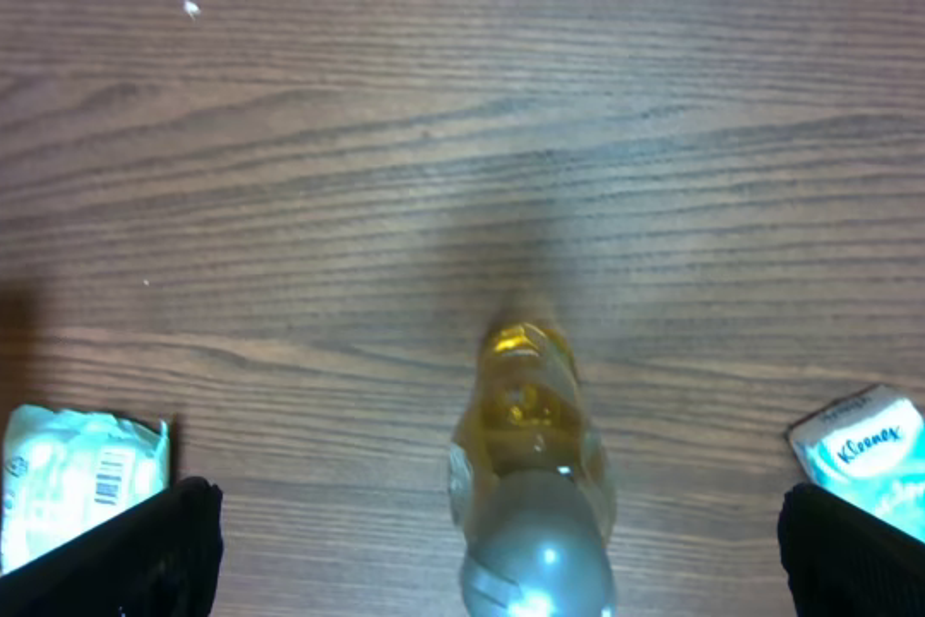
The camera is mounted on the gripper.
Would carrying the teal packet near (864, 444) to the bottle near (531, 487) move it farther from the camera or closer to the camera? Closer
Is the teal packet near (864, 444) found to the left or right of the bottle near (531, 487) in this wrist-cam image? Right
